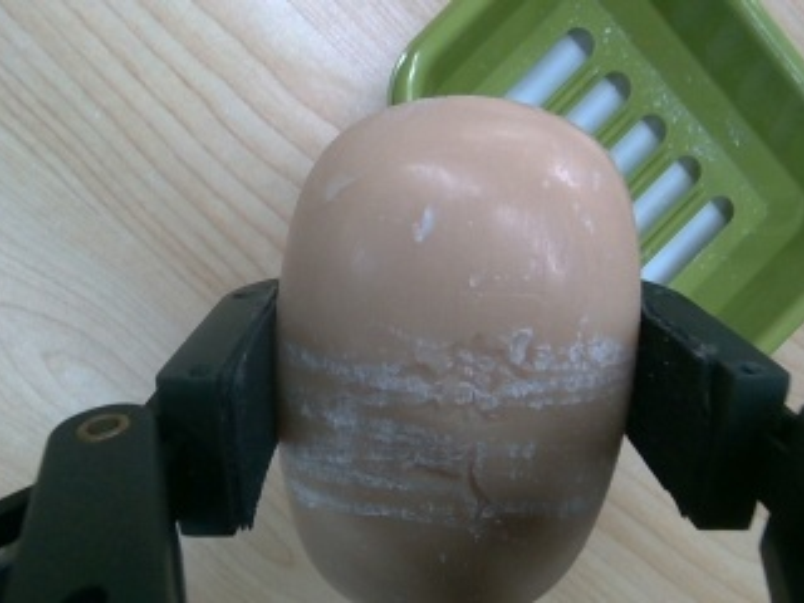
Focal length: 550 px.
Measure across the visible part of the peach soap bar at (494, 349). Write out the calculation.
True size ≈ 5.4 cm
Endpoints: (280, 349), (634, 349)
Apparent size = 634 − 280 = 354 px
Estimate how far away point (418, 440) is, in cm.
7.8
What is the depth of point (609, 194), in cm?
8.0
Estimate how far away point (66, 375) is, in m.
0.172
